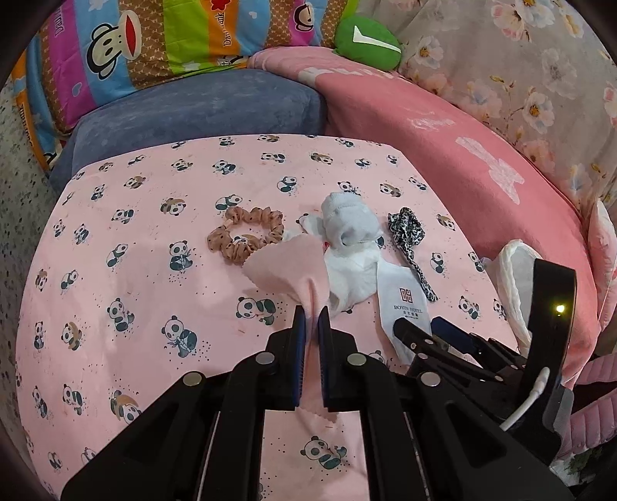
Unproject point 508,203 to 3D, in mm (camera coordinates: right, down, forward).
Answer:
(400, -102, 360)

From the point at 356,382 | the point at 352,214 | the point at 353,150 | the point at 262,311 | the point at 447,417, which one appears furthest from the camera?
the point at 353,150

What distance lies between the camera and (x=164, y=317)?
6.79 inches

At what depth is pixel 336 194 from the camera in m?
0.226

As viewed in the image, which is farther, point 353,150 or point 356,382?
point 353,150

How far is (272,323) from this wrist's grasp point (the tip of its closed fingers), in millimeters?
75

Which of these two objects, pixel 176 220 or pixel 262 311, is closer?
pixel 262 311

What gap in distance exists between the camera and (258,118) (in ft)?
1.682

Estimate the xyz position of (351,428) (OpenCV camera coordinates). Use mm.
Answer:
(30, 141, 151)

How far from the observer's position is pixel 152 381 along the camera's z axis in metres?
0.140

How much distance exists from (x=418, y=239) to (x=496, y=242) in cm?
29.2

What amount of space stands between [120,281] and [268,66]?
85.1cm

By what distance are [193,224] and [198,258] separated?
47mm

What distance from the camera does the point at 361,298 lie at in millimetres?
215

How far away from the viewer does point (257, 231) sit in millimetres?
243

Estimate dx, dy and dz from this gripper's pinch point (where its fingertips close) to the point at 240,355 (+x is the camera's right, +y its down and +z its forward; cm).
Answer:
(-5.9, 4.8, 4.1)

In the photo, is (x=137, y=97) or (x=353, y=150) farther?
(x=137, y=97)

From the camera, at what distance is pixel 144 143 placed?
0.339 m

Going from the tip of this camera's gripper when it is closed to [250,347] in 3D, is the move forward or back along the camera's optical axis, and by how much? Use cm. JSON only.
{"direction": "forward", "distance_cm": 4.7}

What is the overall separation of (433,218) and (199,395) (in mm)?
349

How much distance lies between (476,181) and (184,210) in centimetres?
51.3

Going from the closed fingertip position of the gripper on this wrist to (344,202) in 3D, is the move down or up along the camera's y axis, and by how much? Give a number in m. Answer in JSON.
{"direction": "up", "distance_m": 0.082}

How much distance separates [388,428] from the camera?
47 millimetres

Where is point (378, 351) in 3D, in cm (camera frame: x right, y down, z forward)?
(5.8, 8.8, 19.4)

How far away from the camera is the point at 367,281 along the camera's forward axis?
0.224 m

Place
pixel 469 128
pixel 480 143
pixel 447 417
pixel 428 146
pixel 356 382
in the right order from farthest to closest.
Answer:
pixel 469 128 > pixel 480 143 > pixel 428 146 > pixel 356 382 > pixel 447 417

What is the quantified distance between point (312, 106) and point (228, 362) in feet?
2.212
